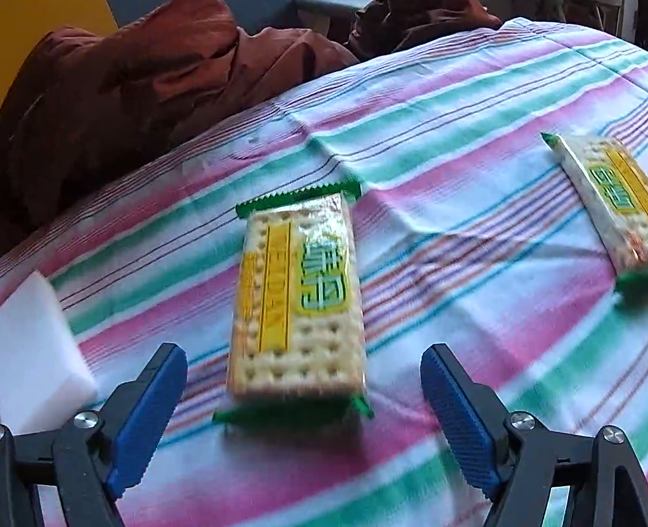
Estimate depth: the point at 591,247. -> It's about 13.1 cm away.
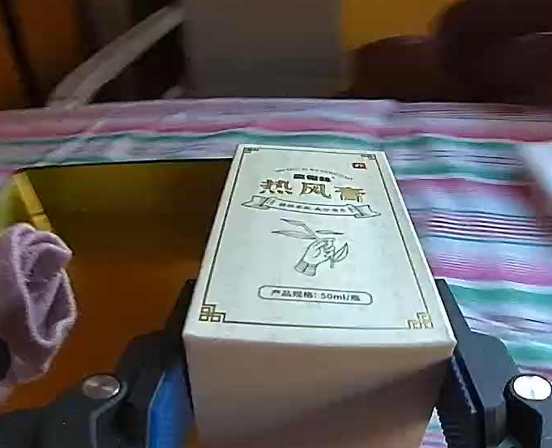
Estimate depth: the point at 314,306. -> It's about 10.0 cm away.
